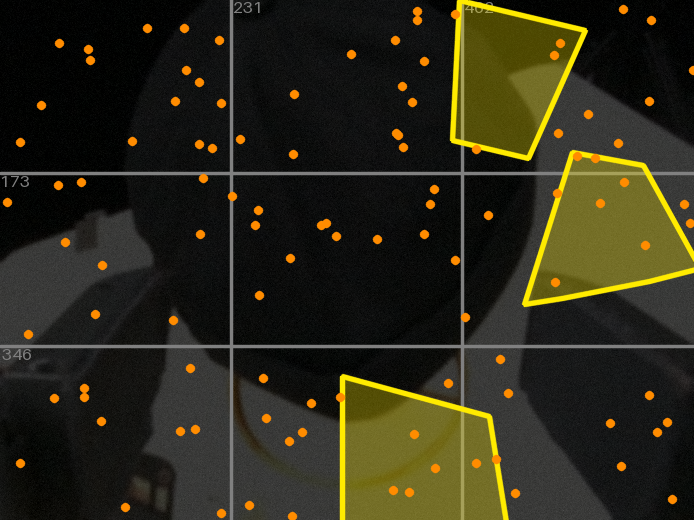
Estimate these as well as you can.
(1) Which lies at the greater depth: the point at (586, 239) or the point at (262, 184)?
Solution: point at (586, 239)
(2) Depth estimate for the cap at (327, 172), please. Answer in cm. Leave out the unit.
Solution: 18
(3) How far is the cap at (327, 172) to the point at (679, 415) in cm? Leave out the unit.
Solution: 12
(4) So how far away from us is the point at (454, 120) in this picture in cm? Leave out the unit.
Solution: 19
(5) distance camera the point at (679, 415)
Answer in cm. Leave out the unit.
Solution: 7
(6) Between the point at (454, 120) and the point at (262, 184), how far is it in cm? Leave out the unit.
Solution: 7
